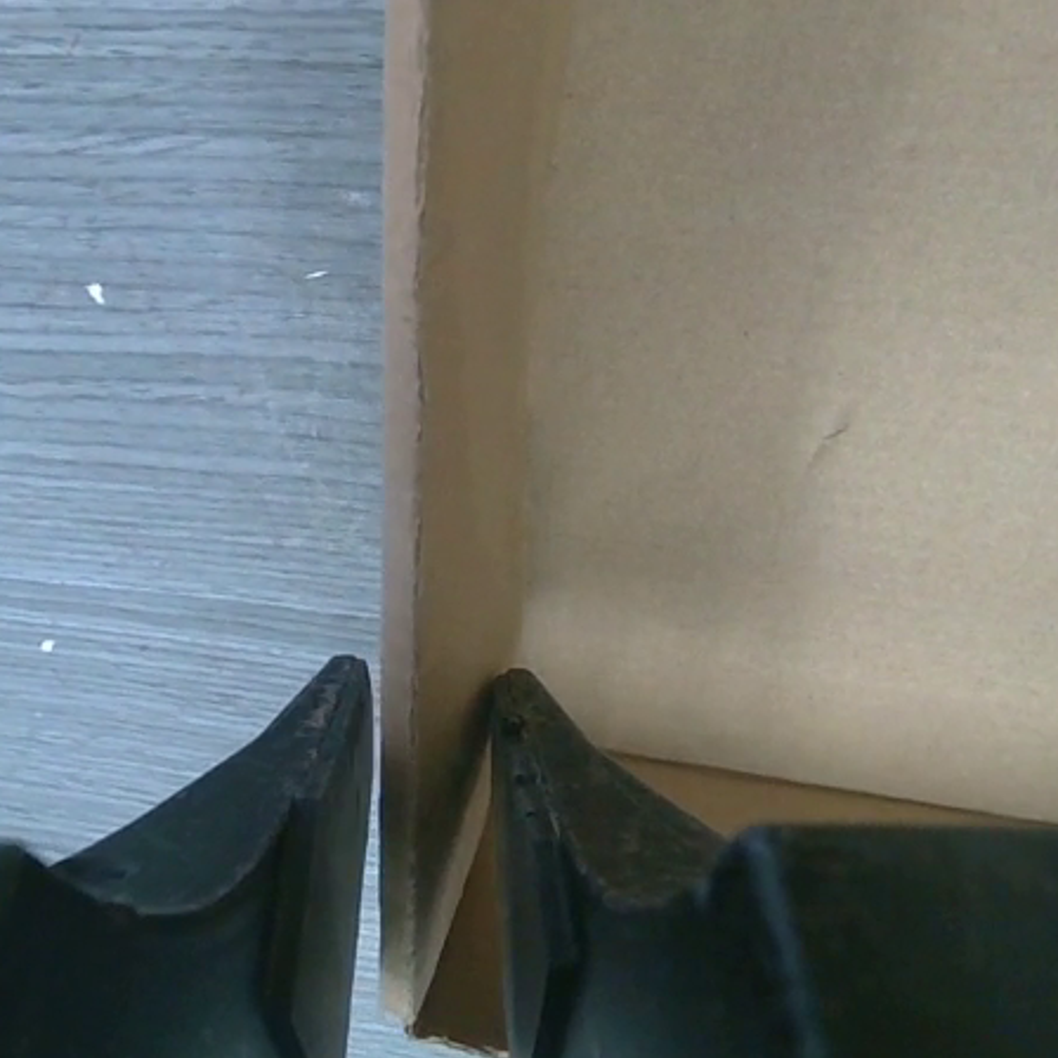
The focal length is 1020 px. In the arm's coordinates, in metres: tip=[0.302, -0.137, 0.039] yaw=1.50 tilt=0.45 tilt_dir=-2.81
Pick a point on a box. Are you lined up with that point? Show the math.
Box: at (917, 296)
Where the gripper would land: (424, 690)
Gap right in the image ≈ 0.062 m
Gap up in the image ≈ 0.056 m
Image right, in the arm's axes = (cos(yaw), sin(yaw)) = (cos(1.50), sin(1.50)) = (0.071, 0.997)
Image up, in the arm's axes = (-sin(yaw), cos(yaw)) = (-0.997, 0.071)
Move = gap right * image right + gap up * image up = 0.062 * (0.071, 0.997) + 0.056 * (-0.997, 0.071) = (-0.051, 0.066) m
Goal = tip + move = (0.302, -0.137) + (-0.051, 0.066) = (0.251, -0.071) m
Distance to move = sqrt((-0.051)^2 + 0.066^2) = 0.083 m
Lined up (within 0.02 m)? 0.083 >= 0.02, so no
